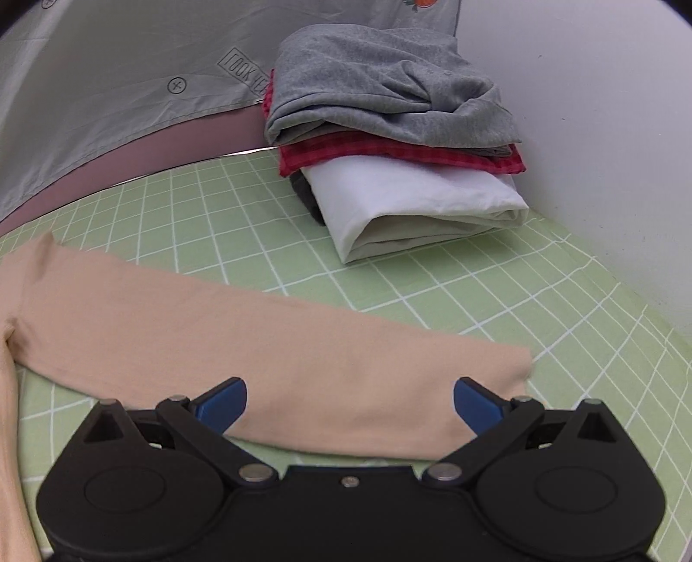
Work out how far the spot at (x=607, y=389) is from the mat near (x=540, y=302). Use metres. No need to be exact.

0.10

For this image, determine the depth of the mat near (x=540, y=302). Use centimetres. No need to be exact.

25

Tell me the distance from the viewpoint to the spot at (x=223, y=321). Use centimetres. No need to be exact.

20

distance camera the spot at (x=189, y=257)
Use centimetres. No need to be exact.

25

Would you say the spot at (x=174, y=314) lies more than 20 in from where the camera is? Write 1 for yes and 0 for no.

0

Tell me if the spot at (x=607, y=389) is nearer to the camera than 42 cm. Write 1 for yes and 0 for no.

1

